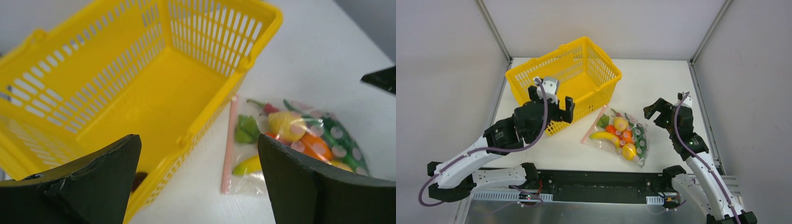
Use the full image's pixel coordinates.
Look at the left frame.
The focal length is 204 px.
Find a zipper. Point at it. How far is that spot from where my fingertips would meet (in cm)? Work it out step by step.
Where the fingertips would meet: at (198, 139), depth ≈ 14.9 cm
Zipper: at (228, 150), depth ≈ 49.2 cm
Ahead = object depth - fingertip depth = 49.2 - 14.9 = 34.3 cm
Right of the fingertips ≈ 7.0 cm
Down from the fingertips ≈ 7.0 cm
Distance = √(ahead² + right² + down²) = √(34.3² + 7.0² + 7.0²) = 35.7 cm
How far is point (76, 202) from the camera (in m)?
0.073
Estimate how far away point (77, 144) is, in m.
0.492
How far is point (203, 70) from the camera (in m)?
0.593
